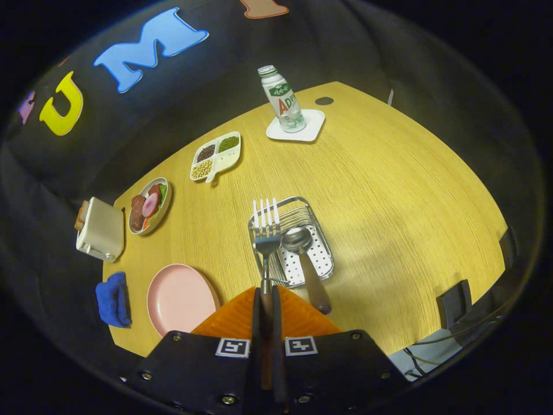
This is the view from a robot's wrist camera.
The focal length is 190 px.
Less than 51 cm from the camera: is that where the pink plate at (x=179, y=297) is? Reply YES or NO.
YES
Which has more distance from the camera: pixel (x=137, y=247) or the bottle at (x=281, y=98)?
pixel (x=137, y=247)
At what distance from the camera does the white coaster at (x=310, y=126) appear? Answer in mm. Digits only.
416
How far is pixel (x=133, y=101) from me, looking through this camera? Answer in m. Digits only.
0.385
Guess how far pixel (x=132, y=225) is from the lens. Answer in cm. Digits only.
44.8
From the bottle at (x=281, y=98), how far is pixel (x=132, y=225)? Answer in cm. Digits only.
56.3
